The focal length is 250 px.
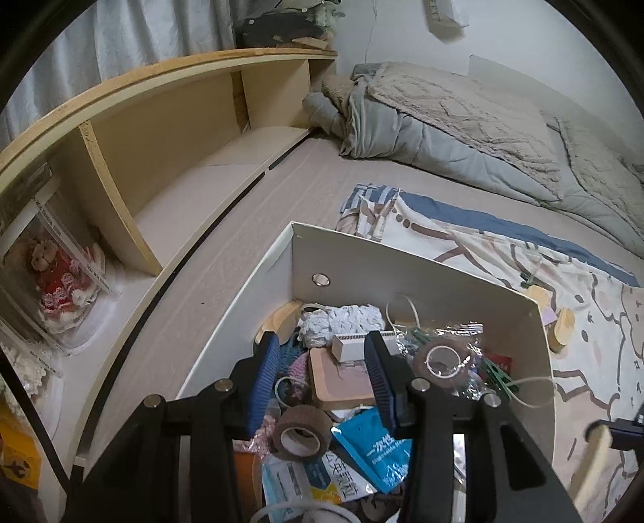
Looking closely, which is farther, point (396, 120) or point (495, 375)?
point (396, 120)

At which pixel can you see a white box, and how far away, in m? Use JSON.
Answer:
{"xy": [423, 278], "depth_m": 0.211}

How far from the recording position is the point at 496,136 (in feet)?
1.622

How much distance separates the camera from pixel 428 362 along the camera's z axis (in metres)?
0.171

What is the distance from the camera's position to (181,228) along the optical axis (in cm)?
38.4

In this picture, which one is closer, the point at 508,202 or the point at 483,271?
the point at 483,271

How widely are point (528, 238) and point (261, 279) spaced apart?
0.496 m

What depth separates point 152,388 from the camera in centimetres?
23.3

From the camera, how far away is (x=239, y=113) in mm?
705

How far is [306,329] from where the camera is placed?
0.221 meters

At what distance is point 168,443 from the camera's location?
0.175 ft

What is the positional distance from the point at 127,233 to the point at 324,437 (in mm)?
317

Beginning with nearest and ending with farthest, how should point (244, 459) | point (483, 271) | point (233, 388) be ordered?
1. point (233, 388)
2. point (244, 459)
3. point (483, 271)

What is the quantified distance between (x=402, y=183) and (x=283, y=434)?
55.2cm

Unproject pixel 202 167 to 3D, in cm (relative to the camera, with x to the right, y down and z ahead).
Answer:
(-31.6, -29.4, 56.9)

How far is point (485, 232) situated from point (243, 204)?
0.471 m

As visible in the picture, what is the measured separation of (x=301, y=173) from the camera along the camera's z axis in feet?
1.801

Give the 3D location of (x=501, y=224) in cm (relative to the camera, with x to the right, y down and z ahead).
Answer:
(36.8, -10.6, 39.7)
